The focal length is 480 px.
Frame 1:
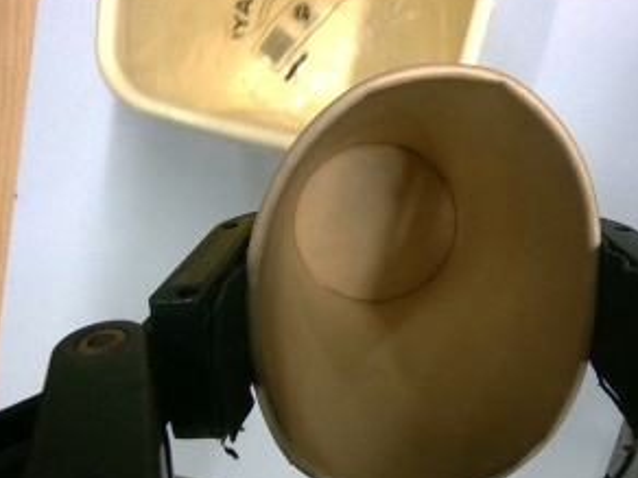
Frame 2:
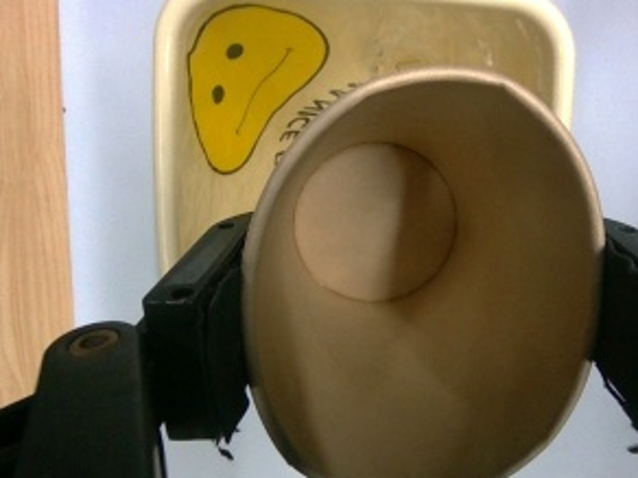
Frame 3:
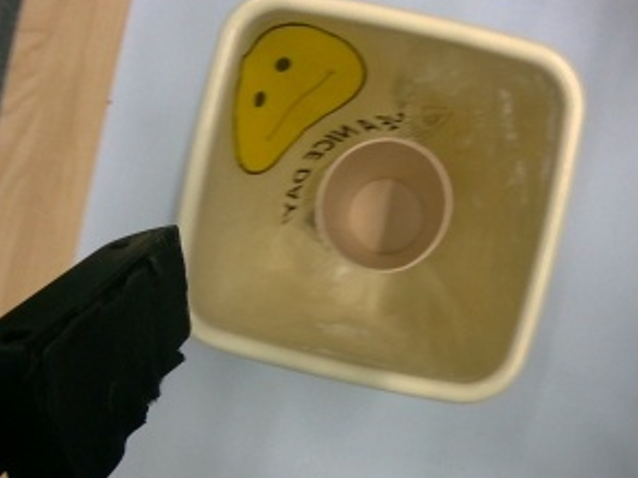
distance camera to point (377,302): 31.8 centimeters
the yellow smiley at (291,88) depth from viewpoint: 24.7 centimeters
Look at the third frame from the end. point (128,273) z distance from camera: 38.9 centimeters
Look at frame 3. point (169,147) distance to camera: 36.6 centimeters
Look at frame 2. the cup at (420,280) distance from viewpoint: 16.3 centimeters
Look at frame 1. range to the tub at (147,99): 21.0 centimeters
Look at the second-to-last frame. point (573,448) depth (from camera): 34.2 centimeters
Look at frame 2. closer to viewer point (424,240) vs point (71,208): point (424,240)
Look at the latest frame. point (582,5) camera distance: 31.7 centimeters
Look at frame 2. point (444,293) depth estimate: 15.1 centimeters
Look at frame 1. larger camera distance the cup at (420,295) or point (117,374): the cup at (420,295)
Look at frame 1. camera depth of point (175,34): 25.1 centimeters
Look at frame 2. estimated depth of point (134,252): 36.2 centimeters
